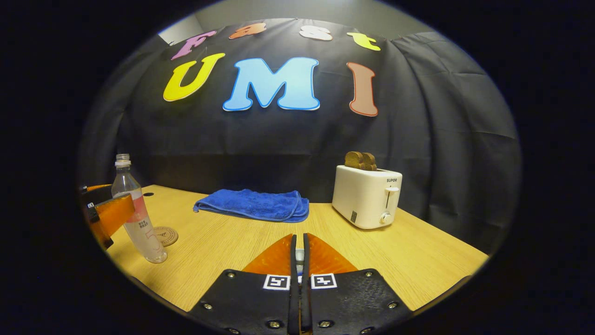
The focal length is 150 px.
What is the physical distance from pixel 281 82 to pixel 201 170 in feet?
1.633

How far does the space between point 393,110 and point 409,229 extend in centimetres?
57.8

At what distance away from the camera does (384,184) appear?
300 mm

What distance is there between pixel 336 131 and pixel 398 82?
0.520 meters

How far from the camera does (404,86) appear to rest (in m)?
0.486

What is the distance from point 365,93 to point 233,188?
70.4 cm

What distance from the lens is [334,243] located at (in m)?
0.277

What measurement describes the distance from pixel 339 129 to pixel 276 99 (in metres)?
0.263

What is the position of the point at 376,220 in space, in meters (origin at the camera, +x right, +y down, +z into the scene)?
(0.193, 0.137, 0.311)

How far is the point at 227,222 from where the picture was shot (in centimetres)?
34.2

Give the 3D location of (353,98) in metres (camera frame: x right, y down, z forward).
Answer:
(0.229, -0.336, 0.510)

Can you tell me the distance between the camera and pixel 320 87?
48.6 centimetres

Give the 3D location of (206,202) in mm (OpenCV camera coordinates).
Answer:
(-283, 108, 387)

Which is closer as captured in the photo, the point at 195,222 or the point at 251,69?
the point at 195,222

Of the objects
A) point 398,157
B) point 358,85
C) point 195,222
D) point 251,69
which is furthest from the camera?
point 398,157

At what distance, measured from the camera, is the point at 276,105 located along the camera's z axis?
1.571 feet

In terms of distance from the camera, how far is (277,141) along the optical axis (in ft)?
1.645

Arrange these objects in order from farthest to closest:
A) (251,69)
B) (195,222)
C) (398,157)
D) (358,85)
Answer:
1. (398,157)
2. (358,85)
3. (251,69)
4. (195,222)

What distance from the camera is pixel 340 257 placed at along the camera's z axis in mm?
90

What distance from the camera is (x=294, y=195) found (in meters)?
0.512

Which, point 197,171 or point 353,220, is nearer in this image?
point 353,220

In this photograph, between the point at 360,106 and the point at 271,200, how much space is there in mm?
536

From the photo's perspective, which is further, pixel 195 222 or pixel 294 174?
pixel 294 174
